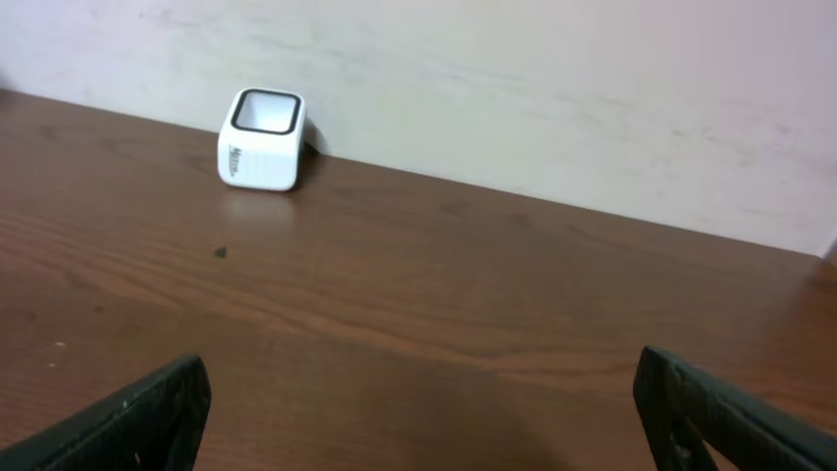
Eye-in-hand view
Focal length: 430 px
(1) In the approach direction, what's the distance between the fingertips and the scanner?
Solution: approx. 38.9 centimeters
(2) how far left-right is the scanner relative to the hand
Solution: 16.8 centimeters to the left
